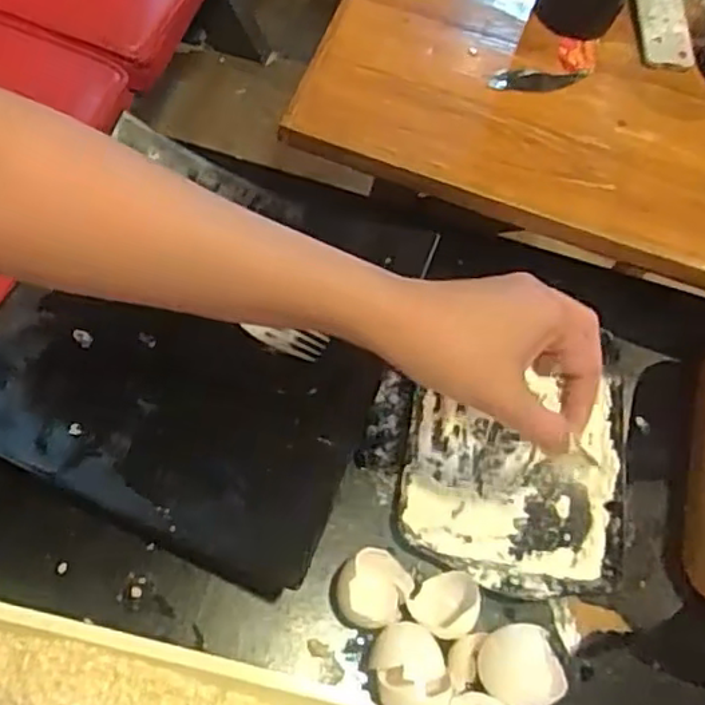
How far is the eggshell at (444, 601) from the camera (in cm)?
43.9
